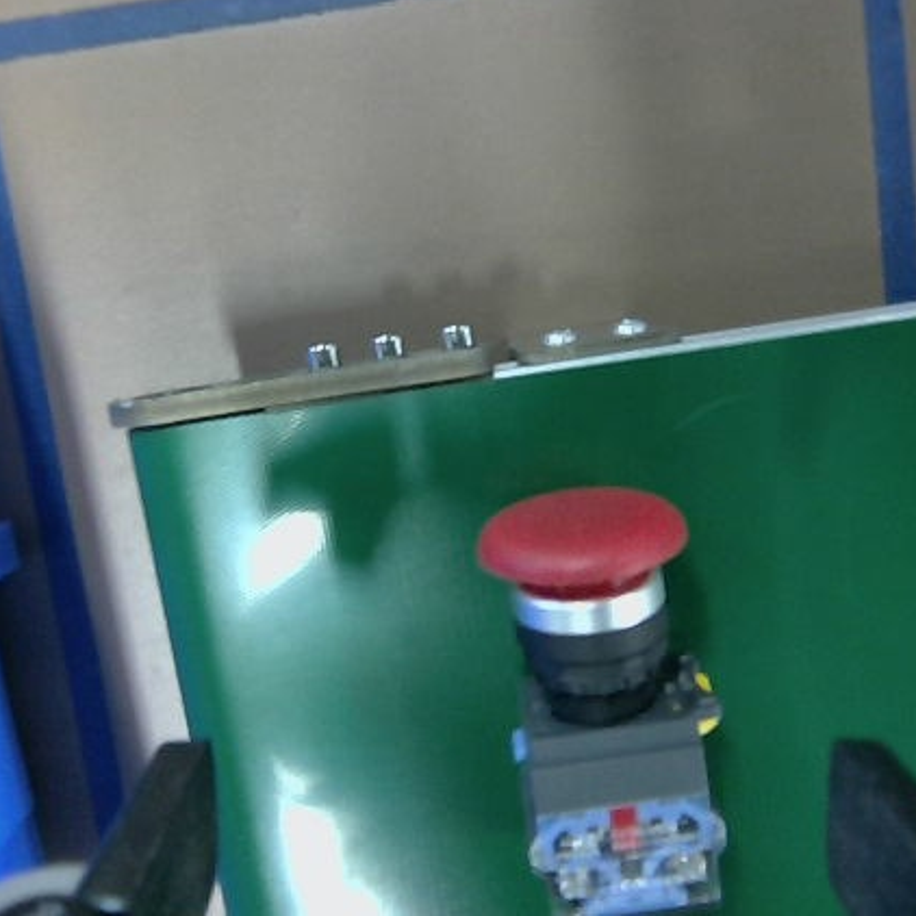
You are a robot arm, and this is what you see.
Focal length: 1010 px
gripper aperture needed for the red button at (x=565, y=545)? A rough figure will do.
0.02 meters
